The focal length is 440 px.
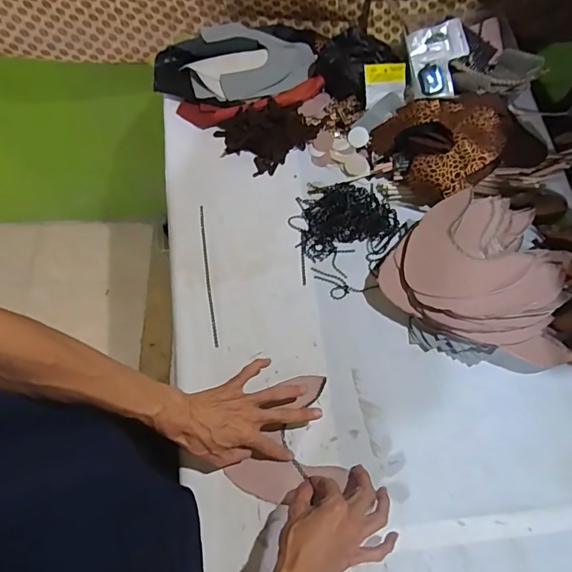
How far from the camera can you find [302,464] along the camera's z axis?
23.05 inches

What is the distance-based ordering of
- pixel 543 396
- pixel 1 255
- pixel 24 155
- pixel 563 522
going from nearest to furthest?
pixel 563 522 → pixel 543 396 → pixel 24 155 → pixel 1 255

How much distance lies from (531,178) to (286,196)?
412 mm

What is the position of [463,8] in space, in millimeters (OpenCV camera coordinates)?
(347, -543, 855)

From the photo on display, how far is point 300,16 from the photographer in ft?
2.88

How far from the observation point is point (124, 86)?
1074 mm

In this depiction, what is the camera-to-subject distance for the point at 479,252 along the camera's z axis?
625 millimetres

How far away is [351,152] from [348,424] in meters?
0.46

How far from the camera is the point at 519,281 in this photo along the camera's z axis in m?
0.60

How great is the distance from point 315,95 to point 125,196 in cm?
100.2

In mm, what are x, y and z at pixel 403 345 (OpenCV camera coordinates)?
(176, 89, 652)

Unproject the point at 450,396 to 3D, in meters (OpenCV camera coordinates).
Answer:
(0.236, 0.159, 0.627)

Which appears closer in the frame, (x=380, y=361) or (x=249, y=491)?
(x=249, y=491)

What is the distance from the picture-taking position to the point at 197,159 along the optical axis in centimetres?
76.7

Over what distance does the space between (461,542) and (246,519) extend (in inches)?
10.84

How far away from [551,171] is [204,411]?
26.81 inches

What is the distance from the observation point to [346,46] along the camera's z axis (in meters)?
0.76

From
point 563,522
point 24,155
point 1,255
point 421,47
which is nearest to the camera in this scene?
point 563,522

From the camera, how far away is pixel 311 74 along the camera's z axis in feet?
2.66

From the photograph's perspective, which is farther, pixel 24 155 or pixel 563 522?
pixel 24 155

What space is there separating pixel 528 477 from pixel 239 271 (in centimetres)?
49.9

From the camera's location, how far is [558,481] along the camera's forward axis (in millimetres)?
585

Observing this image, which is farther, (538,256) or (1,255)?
(1,255)
